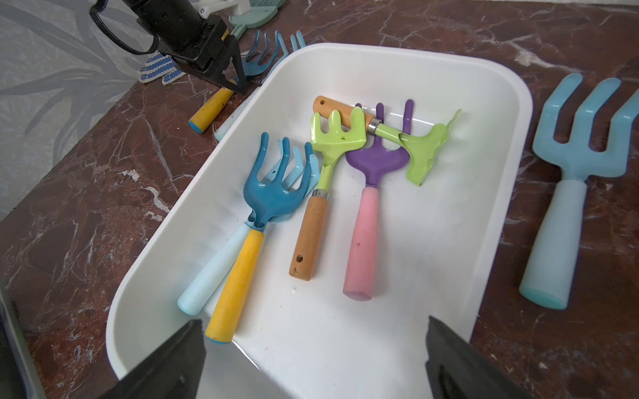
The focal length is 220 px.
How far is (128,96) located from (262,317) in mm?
543

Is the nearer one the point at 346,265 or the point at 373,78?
the point at 346,265

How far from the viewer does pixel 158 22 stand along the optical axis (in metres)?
0.26

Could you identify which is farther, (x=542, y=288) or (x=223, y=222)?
(x=223, y=222)

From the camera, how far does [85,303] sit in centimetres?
29.2

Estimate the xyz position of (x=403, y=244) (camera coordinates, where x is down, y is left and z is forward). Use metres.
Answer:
(0.039, -0.089, 0.218)

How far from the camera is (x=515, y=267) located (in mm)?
191

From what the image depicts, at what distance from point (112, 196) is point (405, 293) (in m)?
0.45

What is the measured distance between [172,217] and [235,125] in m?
0.11

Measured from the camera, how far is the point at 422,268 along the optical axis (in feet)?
0.67

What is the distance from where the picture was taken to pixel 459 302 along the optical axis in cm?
13.9

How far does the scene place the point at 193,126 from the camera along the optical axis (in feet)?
1.17

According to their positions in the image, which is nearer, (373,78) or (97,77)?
(373,78)

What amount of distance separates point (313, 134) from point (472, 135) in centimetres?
17.4

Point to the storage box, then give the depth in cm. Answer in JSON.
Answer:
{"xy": [398, 242], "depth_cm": 22.0}

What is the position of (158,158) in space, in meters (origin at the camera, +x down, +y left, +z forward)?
(-0.067, 0.255, 0.374)

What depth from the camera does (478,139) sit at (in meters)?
0.23

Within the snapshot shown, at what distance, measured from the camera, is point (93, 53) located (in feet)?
1.59
